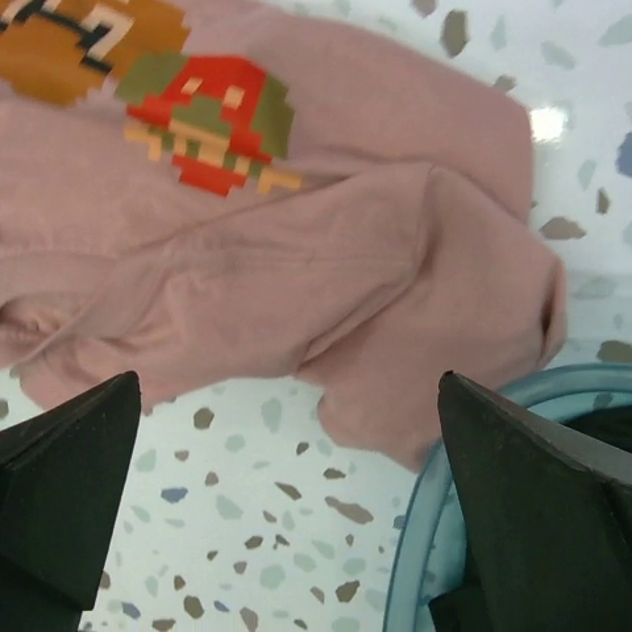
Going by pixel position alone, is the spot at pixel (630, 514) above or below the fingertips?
below

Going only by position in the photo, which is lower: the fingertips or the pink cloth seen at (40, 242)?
the fingertips

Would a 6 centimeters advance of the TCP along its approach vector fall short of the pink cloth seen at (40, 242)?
yes

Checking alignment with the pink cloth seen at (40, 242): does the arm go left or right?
left

